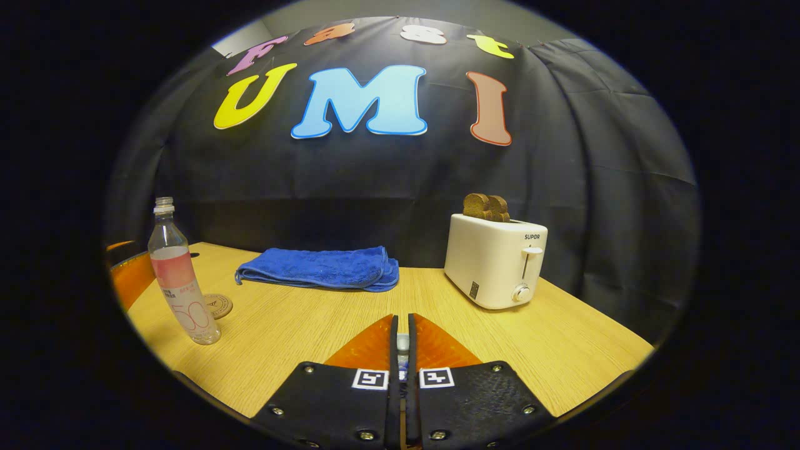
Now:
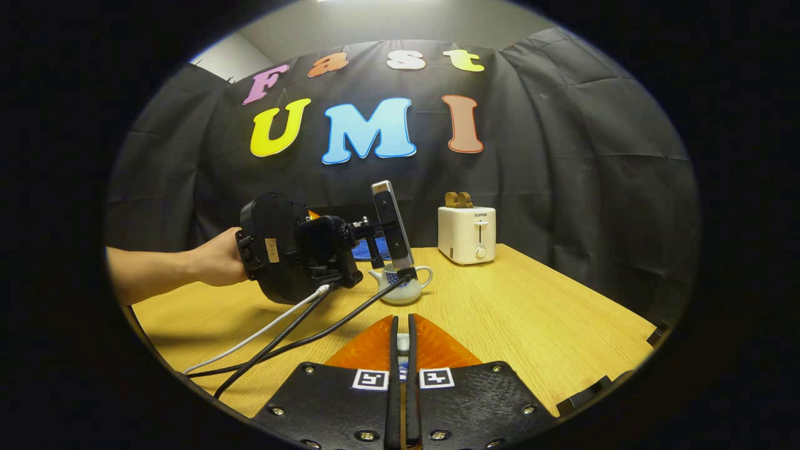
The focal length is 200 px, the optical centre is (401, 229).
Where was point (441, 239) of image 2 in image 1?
[452, 261]
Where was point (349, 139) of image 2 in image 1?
[333, 107]
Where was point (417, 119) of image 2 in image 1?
[432, 92]
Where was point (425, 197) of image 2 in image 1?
[432, 197]
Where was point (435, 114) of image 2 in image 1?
[455, 90]
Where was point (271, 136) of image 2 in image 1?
[239, 105]
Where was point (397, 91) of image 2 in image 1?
[408, 60]
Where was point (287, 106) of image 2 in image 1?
[268, 72]
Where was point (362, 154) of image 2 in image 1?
[348, 126]
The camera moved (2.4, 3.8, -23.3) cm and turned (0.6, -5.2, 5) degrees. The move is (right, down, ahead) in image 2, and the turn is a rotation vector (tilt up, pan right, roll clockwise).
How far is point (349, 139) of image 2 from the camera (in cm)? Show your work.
Match in image 1: (333, 107)
Lens distortion: too large to triangulate
Depth by eye ≈ 68.1 cm
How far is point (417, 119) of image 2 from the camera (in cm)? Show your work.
Match in image 1: (432, 92)
Lens distortion: too large to triangulate
Depth by eye ≈ 67.2 cm
